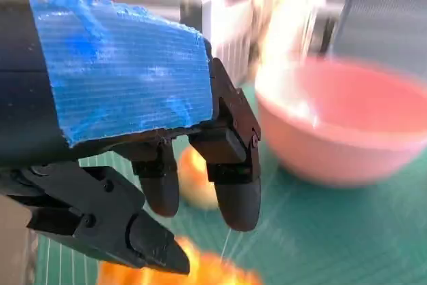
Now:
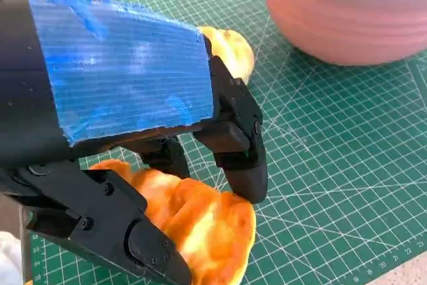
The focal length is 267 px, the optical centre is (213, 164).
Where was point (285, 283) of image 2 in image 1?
out of view
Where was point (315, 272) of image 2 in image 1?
out of view
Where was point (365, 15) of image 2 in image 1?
[336, 153]
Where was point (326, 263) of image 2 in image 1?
out of view
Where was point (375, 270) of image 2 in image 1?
out of view
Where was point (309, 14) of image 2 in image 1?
[295, 145]
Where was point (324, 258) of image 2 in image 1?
out of view
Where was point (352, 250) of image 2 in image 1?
out of view
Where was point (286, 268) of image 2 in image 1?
out of view
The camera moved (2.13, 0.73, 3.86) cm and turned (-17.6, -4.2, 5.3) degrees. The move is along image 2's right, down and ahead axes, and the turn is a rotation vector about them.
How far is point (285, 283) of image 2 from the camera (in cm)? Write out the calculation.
Match in image 1: out of view, so can't triangulate
Depth by eye: about 15.8 cm
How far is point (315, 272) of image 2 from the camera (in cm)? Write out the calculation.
Match in image 1: out of view, so can't triangulate
Depth by eye: about 16.0 cm
